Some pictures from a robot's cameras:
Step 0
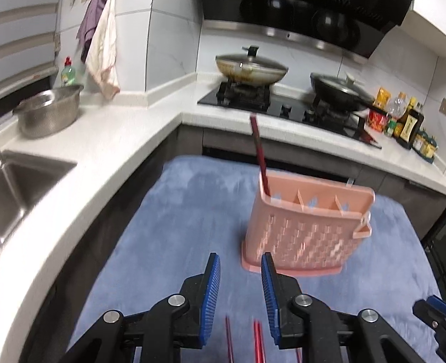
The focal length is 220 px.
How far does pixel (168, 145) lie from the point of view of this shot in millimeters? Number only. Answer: 685
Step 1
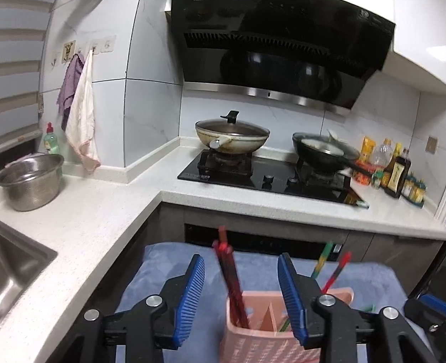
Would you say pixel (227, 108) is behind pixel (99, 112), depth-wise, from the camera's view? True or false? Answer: True
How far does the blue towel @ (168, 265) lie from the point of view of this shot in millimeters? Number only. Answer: 471
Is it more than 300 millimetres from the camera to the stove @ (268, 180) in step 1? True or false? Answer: True
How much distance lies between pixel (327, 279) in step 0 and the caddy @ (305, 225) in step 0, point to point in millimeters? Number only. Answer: 147
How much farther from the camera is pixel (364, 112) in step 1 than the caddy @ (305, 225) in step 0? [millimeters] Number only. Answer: 783
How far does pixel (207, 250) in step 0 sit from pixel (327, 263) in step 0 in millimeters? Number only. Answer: 202
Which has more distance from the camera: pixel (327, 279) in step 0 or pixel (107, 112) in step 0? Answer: pixel (107, 112) in step 0
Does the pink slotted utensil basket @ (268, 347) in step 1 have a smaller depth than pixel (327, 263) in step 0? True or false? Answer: True
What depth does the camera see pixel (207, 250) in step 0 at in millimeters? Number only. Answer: 351
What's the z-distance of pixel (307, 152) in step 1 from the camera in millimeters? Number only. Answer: 859
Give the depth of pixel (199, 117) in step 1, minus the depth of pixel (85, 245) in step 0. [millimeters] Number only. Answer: 860
